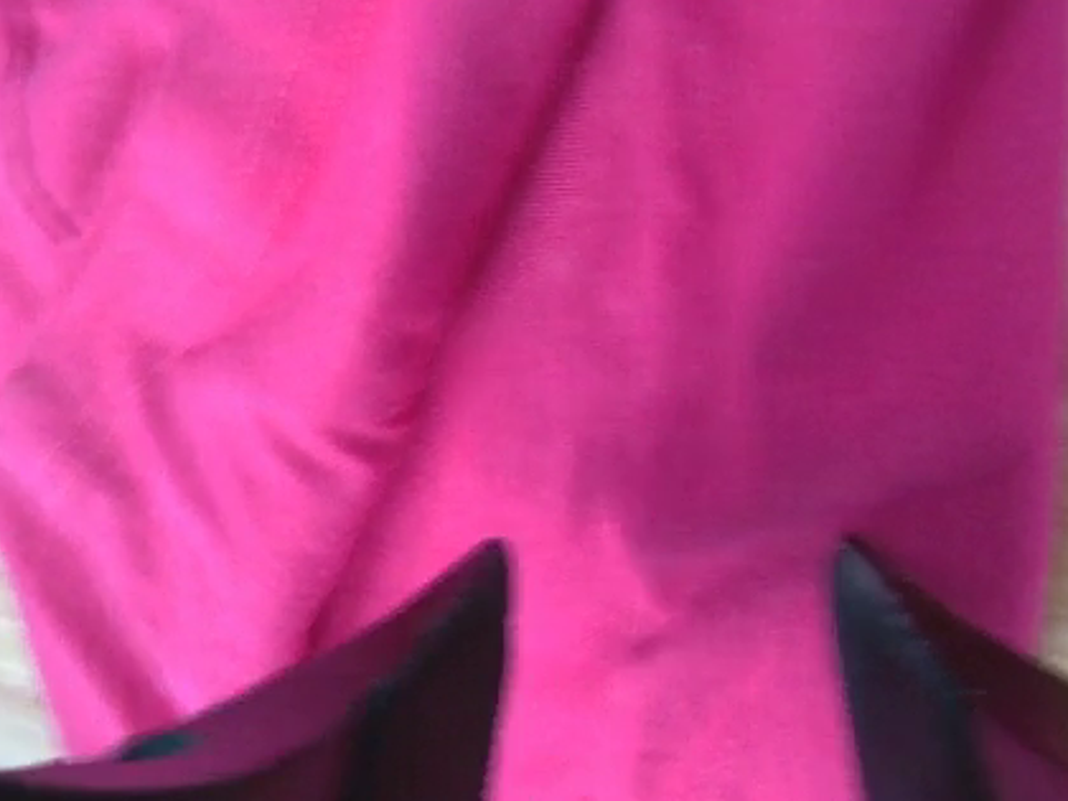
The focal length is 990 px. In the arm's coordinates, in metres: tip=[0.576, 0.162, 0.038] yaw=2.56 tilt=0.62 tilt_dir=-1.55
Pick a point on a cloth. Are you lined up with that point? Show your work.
Cloth: pixel (377, 194)
Where the gripper would land if lowered vertically: (687, 543)
Offset right in the picture ≈ -0.048 m
Offset up in the picture ≈ 0.052 m
Picture right, in the arm's axes = (cos(yaw), sin(yaw)) = (cos(2.56), sin(2.56)) = (-0.836, 0.549)
Picture up, in the arm's axes = (-sin(yaw), cos(yaw)) = (-0.549, -0.836)
Move = offset right · picture right + offset up · picture up = -0.048 · (-0.836, 0.549) + 0.052 · (-0.549, -0.836) = (0.012, -0.070) m
Target = tip + move = (0.576, 0.162) + (0.012, -0.070) = (0.588, 0.092) m
Length of the move = √(0.012² + (-0.070)²) = 0.071 m
Lined up (within 0.02 m)? 0.071 ≥ 0.02, so no
